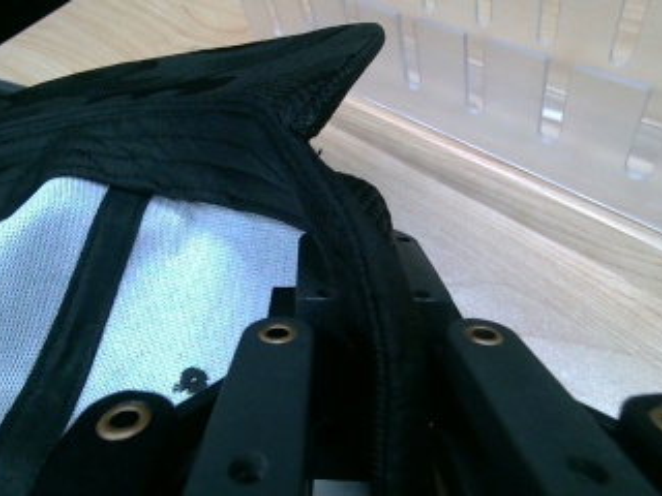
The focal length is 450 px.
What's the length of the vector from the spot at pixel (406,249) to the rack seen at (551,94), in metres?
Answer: 0.128
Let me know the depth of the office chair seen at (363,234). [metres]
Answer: Not in frame
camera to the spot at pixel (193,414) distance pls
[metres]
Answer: 0.065
